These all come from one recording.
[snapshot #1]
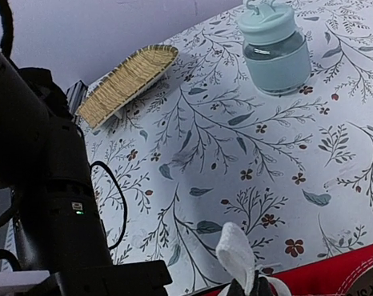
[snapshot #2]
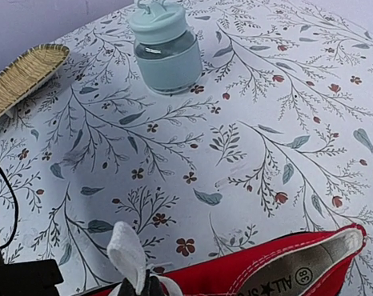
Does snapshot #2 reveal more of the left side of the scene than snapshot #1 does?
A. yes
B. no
B
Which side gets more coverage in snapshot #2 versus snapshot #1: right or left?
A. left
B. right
B
